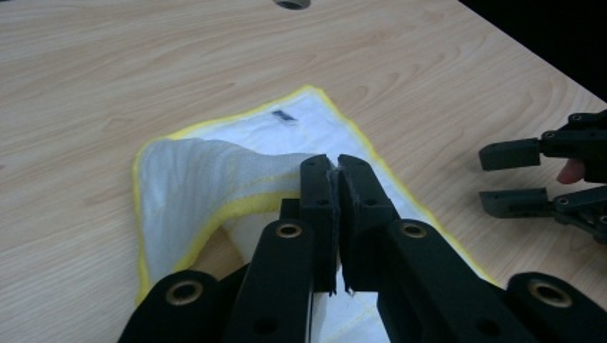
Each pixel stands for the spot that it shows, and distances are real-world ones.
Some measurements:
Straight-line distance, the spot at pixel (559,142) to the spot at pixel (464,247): 0.102 meters.
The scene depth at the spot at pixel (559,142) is 0.223 meters.
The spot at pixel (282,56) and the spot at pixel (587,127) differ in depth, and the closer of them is the spot at pixel (587,127).
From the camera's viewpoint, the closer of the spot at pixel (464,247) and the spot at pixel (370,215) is the spot at pixel (370,215).
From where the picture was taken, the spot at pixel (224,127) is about 0.251 meters away.
